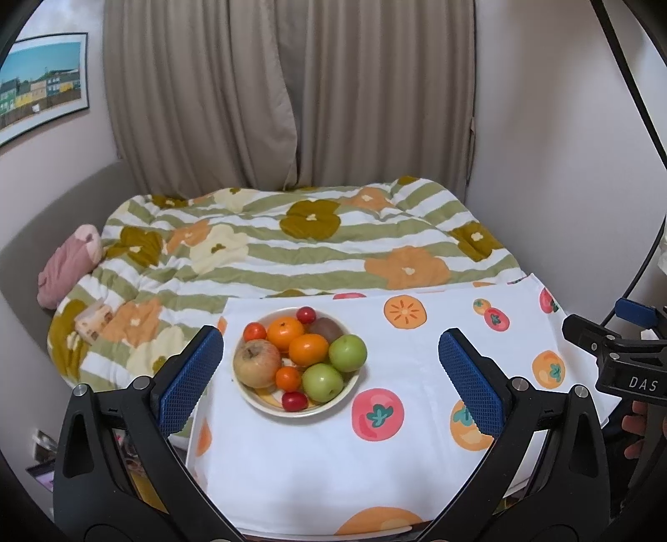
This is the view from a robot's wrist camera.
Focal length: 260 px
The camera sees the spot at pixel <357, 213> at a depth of 101.2 centimeters.
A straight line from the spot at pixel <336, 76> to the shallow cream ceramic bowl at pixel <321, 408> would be 133.3 centimeters long.
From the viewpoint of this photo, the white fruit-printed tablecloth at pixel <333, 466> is 24.6 centimeters away.
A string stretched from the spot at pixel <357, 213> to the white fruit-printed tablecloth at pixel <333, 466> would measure 88.7 centimeters.
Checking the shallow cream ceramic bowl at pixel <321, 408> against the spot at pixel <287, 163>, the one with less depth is the shallow cream ceramic bowl at pixel <321, 408>.
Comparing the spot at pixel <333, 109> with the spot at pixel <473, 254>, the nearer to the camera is the spot at pixel <473, 254>.
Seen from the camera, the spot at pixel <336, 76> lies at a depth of 105.7 centimeters.
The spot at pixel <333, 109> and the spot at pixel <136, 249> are 115.1 centimeters apart.
